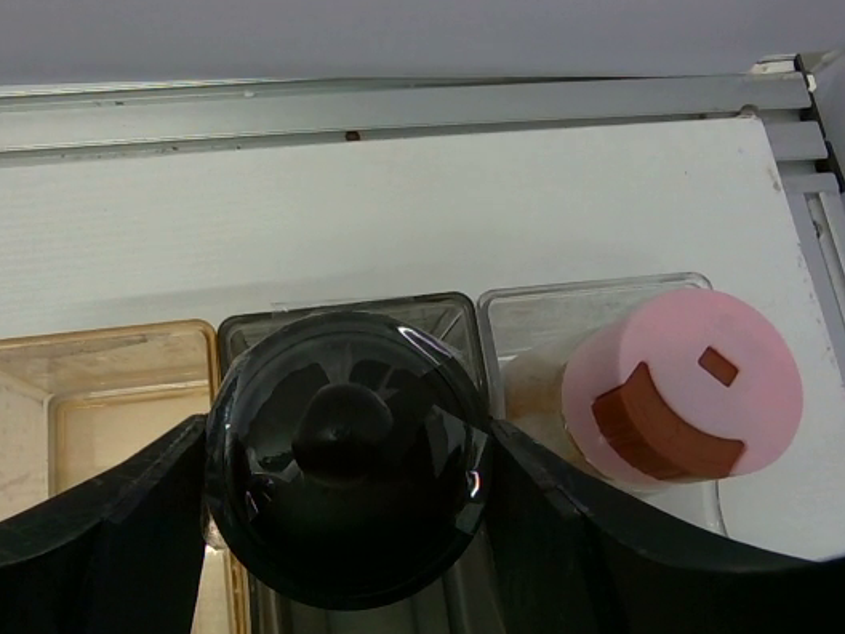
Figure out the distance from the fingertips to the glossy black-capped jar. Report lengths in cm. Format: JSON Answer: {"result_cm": 2.5}
